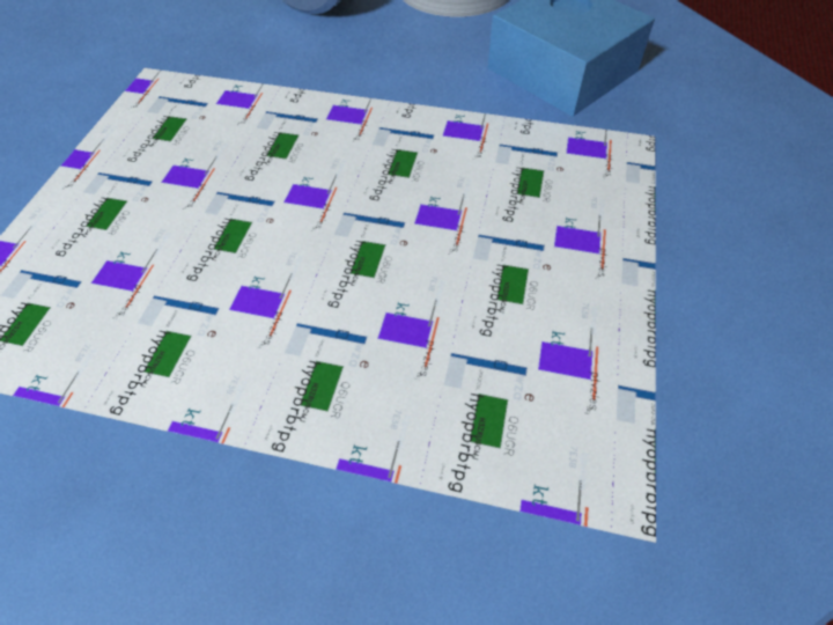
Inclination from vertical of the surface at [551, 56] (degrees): 0 deg
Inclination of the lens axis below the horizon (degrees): 55 deg
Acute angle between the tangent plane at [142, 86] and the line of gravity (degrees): 90 deg
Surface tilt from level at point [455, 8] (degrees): 90 deg
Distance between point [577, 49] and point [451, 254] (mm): 133 mm
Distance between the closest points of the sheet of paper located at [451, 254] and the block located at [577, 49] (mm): 8 mm
